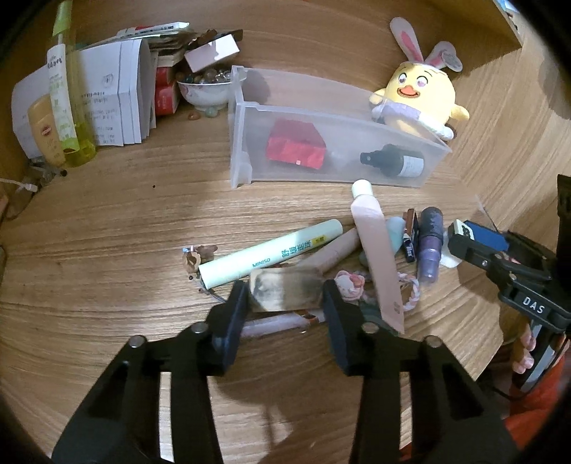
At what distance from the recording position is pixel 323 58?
0.316 metres

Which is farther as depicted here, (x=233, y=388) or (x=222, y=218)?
(x=222, y=218)

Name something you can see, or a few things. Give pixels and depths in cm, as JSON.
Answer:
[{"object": "pink tube", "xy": [374, 257], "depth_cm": 13.2}, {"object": "pale green tube", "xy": [271, 253], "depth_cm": 13.8}, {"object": "red box", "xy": [296, 148], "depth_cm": 17.3}, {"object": "purple glitter tube", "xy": [429, 246], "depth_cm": 16.3}]

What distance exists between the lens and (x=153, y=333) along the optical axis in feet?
0.332

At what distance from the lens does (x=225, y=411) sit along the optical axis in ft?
0.275

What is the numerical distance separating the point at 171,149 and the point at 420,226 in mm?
276

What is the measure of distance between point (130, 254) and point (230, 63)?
1.106ft

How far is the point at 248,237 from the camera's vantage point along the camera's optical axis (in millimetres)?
158

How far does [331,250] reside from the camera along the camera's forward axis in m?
0.148

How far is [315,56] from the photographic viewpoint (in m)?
0.310

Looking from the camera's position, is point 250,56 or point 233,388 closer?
point 233,388

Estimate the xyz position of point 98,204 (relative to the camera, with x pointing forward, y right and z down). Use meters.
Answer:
(0.145, -0.170, -0.024)

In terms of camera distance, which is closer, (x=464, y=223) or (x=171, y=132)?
(x=464, y=223)

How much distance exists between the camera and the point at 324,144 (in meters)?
0.175

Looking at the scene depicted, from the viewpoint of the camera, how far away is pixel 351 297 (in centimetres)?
12.6

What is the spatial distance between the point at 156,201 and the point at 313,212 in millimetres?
137

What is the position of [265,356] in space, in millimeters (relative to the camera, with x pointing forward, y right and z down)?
(108, -11, 70)

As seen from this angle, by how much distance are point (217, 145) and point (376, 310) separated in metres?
0.222
